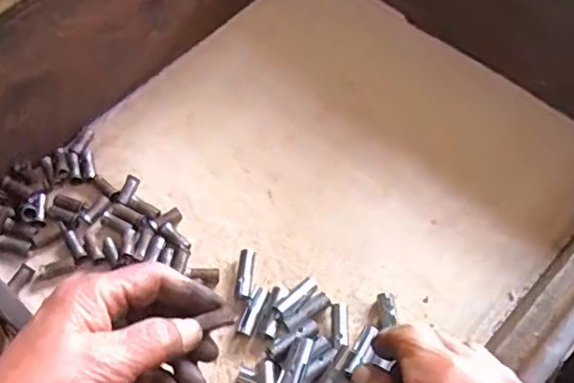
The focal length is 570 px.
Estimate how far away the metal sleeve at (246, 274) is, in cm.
41.8
